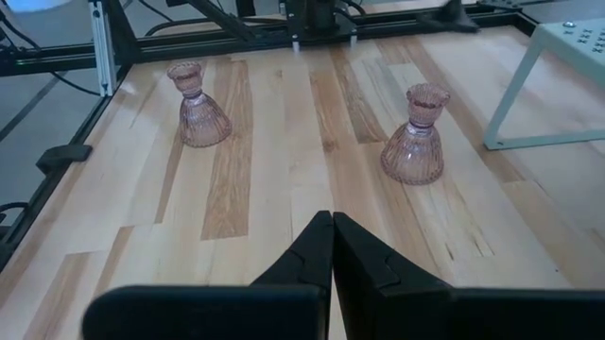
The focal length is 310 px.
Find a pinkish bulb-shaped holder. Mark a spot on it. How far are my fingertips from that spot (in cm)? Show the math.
Where the fingertips would meet: at (334, 224), depth ≈ 10.9 cm
Pinkish bulb-shaped holder: at (412, 154), depth ≈ 31.6 cm
Ahead = object depth − fingertip depth = 31.6 − 10.9 = 20.7 cm
Right of the fingertips ≈ 10.1 cm
Down from the fingertips ≈ -3.7 cm
Distance = √(ahead² + right² + down²) = √(20.7² + 10.1² + (-3.7)²) = 23.3 cm
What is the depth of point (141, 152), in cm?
39.2
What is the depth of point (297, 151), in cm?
37.4
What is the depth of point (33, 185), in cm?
36.4
